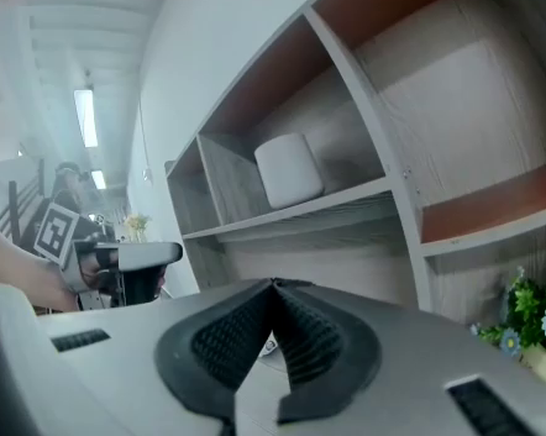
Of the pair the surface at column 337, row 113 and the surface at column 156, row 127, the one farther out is the surface at column 156, row 127.
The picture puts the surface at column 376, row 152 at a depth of 10.0 inches.
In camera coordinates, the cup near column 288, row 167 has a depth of 9.6 inches.
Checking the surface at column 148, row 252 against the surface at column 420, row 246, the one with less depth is the surface at column 420, row 246.
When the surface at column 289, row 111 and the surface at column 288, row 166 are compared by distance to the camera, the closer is the surface at column 288, row 166.
